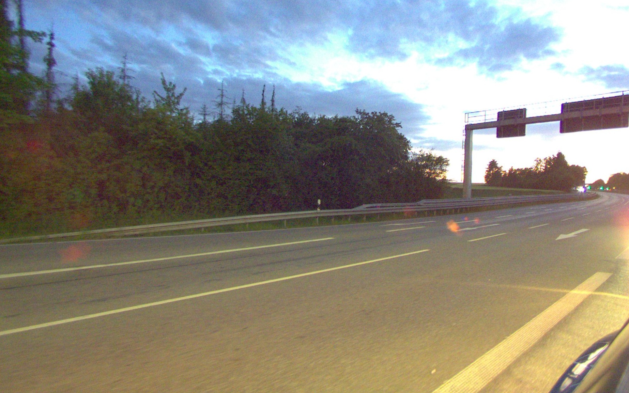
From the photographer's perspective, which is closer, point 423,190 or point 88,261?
point 88,261

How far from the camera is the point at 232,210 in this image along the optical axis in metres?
19.0

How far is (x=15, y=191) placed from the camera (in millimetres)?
14649

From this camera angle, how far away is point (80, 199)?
1495 centimetres

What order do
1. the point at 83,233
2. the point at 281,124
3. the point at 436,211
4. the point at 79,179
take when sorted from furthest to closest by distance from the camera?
the point at 436,211
the point at 281,124
the point at 79,179
the point at 83,233

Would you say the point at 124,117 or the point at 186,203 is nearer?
the point at 186,203

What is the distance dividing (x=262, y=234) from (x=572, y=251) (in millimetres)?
9426

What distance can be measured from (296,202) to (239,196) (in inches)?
145

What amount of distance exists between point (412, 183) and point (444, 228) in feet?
49.8

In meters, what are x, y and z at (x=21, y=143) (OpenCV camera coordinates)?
(-11.95, -2.06, 13.71)

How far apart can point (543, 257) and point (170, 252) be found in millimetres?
9090

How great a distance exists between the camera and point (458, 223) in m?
16.7

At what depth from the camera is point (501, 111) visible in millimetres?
28901

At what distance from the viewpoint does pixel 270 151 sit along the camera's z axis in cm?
2107

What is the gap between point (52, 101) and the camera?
1476cm

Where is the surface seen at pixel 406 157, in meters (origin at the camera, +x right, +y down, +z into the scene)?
(7.83, -3.18, 28.93)

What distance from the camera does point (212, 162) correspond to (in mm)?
18367

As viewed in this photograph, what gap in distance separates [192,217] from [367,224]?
28.6 ft

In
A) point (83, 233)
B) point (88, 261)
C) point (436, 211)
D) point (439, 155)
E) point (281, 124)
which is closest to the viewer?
point (88, 261)

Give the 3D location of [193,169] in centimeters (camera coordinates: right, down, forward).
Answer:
(-758, -163, 2110)

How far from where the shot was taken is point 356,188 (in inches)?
1002

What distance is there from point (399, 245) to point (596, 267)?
434 cm

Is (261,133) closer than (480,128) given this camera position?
Yes
